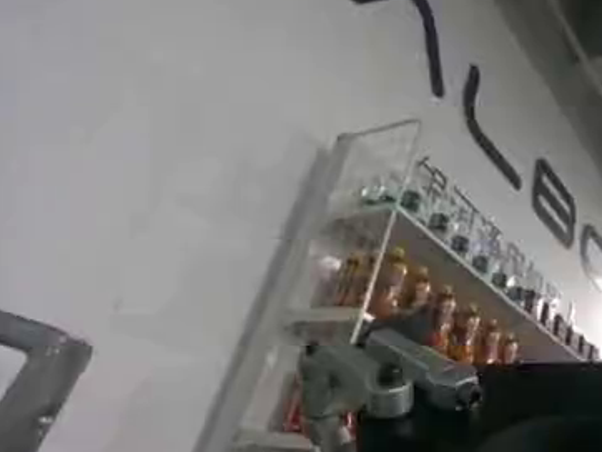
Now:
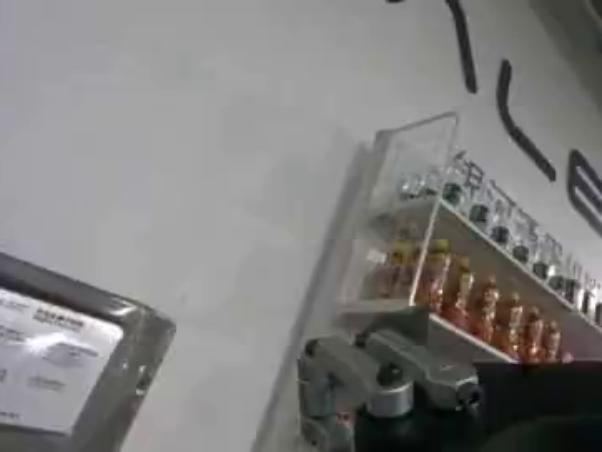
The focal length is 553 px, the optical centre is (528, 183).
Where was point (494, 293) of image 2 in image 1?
[451, 303]
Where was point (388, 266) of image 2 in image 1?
[342, 274]
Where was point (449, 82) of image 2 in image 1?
[414, 86]
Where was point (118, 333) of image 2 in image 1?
[23, 361]
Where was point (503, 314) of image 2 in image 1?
[459, 325]
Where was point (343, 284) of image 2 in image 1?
[295, 291]
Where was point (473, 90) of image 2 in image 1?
[439, 95]
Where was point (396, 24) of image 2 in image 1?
[362, 27]
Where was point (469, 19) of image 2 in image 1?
[438, 23]
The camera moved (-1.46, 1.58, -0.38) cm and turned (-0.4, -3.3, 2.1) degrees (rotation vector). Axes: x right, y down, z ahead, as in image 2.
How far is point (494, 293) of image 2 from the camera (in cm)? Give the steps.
Match in image 1: (451, 303)
Lens distortion: small
With the camera's turn undone = (451, 303) rotated by (0.4, 3.3, -2.1) degrees = (488, 300)
Disparity in y = 300 - 293 = 7 px, too small to triangulate
Depth ≈ 121.6 cm
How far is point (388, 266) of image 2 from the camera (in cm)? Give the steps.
Match in image 1: (342, 274)
Lens distortion: small
With the camera's turn undone = (342, 274) rotated by (0.4, 3.3, -2.1) degrees = (380, 275)
Disparity in y = 275 - 266 = 9 px, too small to triangulate
Depth ≈ 104.5 cm
